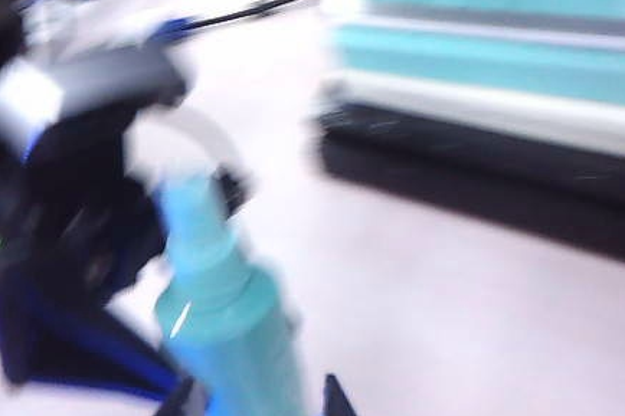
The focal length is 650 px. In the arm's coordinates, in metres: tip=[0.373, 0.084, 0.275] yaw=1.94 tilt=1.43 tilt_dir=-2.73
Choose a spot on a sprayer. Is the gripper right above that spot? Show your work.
Sprayer: at (236, 350)
Going straight down, the gripper lands: below the picture
Error right in the picture ~ -0.054 m
Error up in the picture ~ 0.073 m
Picture right, in the arm's axes = (cos(yaw), sin(yaw)) = (cos(1.94), sin(1.94)) = (-0.361, 0.933)
Picture up, in the arm's axes = (-sin(yaw), cos(yaw)) = (-0.933, -0.361)
Move = error right * picture right + error up * picture up = -0.054 * (-0.361, 0.933) + 0.073 * (-0.933, -0.361) = (-0.049, -0.077) m
Target = tip + move = (0.373, 0.084) + (-0.049, -0.077) = (0.324, 0.007) m
Distance to move = sqrt((-0.049)**2 + (-0.077)**2) = 0.091 m
Lined up (within 0.02 m)? 0.091 >= 0.02, so no
